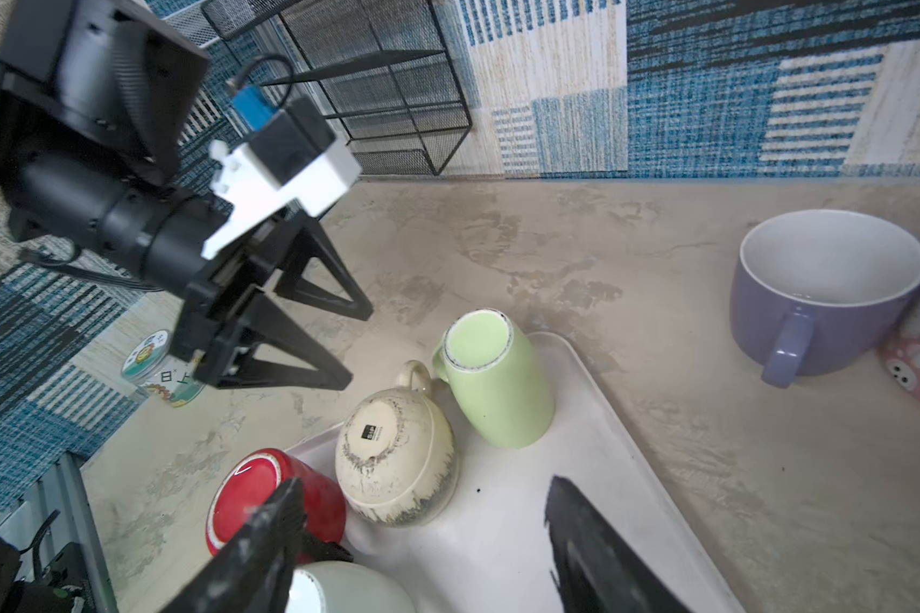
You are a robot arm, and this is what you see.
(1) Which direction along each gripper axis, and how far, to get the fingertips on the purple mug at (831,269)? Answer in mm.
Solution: right by 328mm / down by 26mm / forward by 203mm
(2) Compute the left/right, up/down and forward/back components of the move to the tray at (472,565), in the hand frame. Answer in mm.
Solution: right by 38mm / down by 213mm / forward by 101mm
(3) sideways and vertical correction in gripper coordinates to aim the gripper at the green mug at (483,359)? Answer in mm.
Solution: right by 46mm / down by 74mm
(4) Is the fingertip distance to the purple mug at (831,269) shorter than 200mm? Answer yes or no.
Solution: no
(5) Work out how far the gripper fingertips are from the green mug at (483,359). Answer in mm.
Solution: roughly 182mm
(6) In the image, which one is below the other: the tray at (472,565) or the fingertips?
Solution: the tray at (472,565)
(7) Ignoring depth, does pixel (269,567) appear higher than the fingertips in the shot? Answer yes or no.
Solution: no
